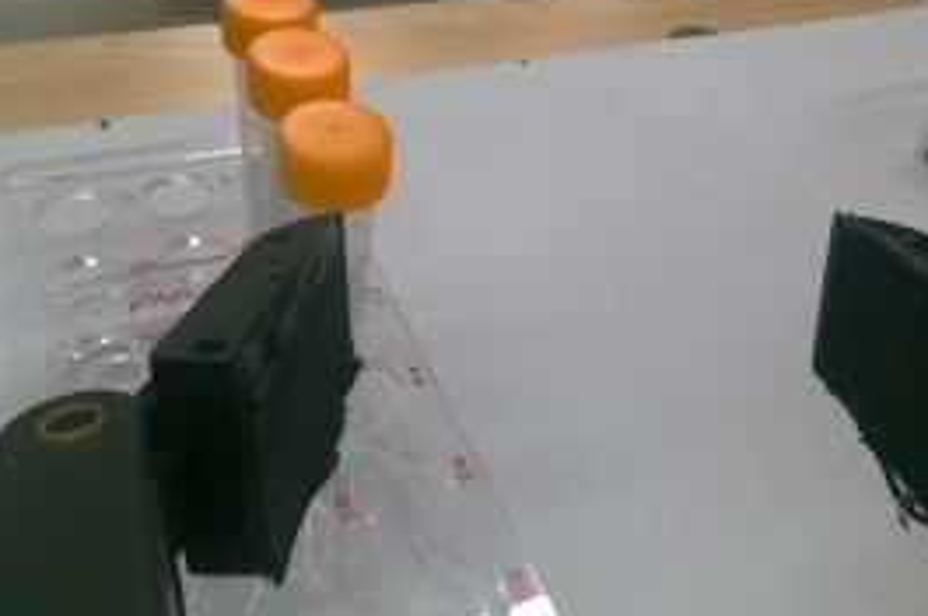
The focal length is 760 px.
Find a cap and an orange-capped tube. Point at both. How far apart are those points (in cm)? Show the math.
Cap: pixel (334, 148), depth ≈ 13.6 cm
Orange-capped tube: pixel (292, 54), depth ≈ 15.4 cm
Difference in the image plane ≈ 2.5 cm
Depth difference = 15.4 - 13.6 = 1.8 cm
Distance = √(difference in the image plane² + depth difference²) = √(2.5² + 1.8²) = 3.1 cm
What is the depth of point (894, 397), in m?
0.09
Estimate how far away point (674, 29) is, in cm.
49.6
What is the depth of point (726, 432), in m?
0.25
